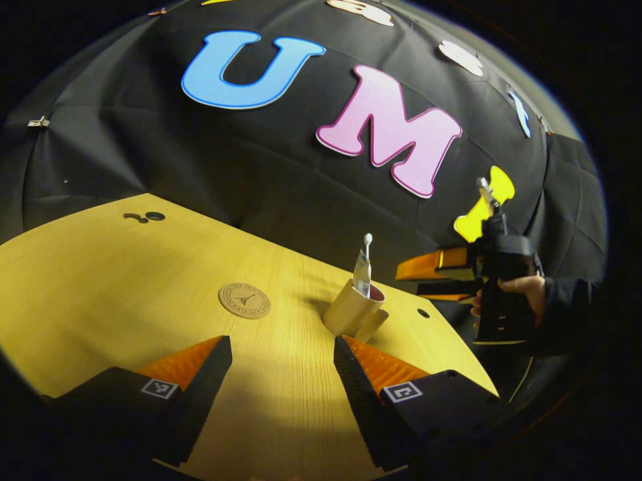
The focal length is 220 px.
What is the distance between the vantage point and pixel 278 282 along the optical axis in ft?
1.366

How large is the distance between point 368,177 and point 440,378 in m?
0.515

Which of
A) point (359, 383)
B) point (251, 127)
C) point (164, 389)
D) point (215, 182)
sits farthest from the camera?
point (215, 182)

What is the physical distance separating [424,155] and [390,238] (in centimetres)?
28.7

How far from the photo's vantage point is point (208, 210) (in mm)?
543

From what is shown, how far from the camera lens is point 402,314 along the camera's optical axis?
51.6 cm

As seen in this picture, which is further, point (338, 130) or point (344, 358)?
point (338, 130)

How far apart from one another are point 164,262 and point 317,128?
45.8 cm

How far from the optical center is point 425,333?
1.549ft

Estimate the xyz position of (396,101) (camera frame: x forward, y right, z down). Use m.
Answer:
(0.420, 0.215, -0.406)

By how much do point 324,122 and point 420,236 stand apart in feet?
1.477

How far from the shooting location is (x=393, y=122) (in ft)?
1.471

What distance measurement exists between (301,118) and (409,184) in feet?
1.090

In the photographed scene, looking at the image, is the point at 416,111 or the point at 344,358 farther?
the point at 416,111

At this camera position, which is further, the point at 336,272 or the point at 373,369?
the point at 336,272

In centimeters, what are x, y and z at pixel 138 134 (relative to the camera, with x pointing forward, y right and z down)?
(35.9, -48.3, -34.8)

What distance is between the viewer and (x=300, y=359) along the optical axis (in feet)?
0.824

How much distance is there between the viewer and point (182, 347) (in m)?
0.176

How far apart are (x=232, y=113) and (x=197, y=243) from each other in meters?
0.361

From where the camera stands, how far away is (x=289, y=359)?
0.792 feet

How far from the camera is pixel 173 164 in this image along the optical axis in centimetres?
44.9

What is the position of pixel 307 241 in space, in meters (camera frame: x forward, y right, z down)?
(0.608, -0.037, 0.003)

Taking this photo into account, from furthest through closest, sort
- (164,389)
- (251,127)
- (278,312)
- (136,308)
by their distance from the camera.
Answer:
(251,127) > (278,312) > (136,308) > (164,389)
